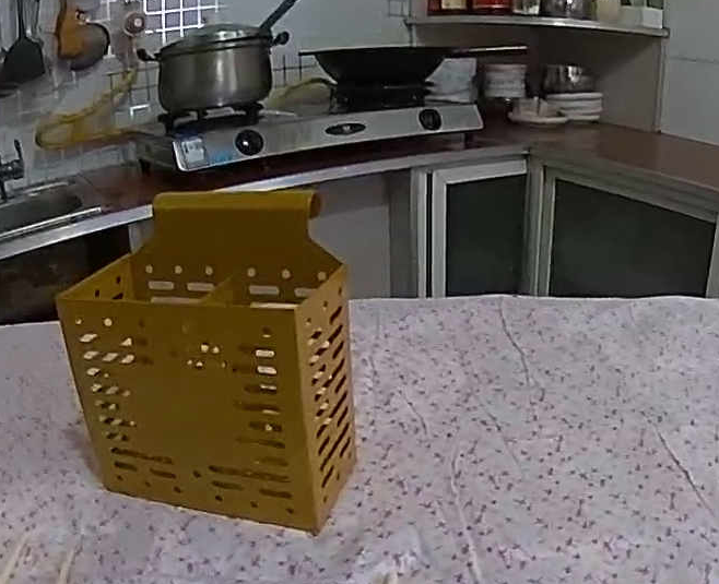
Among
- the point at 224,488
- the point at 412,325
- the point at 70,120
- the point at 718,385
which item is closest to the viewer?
the point at 224,488

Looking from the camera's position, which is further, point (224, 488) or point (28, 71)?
point (28, 71)

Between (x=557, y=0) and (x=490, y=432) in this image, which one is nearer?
(x=490, y=432)

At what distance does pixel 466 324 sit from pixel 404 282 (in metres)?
0.929

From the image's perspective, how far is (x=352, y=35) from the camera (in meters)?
1.853

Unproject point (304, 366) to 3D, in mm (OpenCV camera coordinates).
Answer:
(-27, 35, 325)

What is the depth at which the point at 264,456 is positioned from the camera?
346 mm

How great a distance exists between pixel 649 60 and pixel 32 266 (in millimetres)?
1698

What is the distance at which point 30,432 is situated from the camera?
458 mm

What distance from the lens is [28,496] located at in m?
0.389

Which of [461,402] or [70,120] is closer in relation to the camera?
[461,402]

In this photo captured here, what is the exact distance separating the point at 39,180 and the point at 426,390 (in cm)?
134.0

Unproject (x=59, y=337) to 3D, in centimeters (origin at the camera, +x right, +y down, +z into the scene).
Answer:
(-30.0, 3.4, 62.2)

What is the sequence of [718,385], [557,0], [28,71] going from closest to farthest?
[718,385] < [28,71] < [557,0]

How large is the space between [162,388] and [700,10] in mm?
1828

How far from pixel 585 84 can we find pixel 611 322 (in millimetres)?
1563

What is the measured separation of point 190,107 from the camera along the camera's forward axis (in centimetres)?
132.4

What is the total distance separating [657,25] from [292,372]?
1814mm

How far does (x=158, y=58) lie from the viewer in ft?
4.289

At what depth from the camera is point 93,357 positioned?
1.190 feet

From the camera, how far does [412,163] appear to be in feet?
4.506

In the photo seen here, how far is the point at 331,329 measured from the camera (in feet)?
1.177

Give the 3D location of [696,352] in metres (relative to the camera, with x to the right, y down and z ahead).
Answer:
(0.284, 0.045, 0.518)
